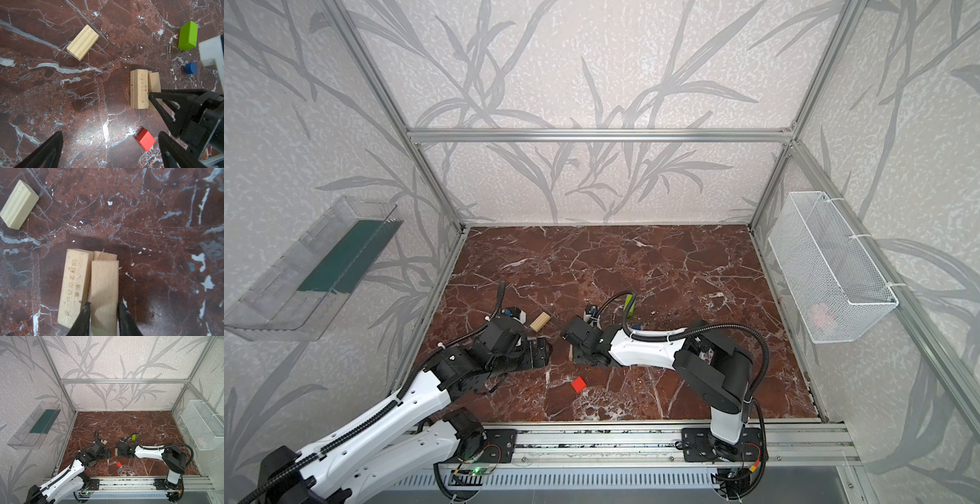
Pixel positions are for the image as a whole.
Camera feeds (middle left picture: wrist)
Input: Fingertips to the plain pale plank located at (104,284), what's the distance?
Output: 2.6 centimetres
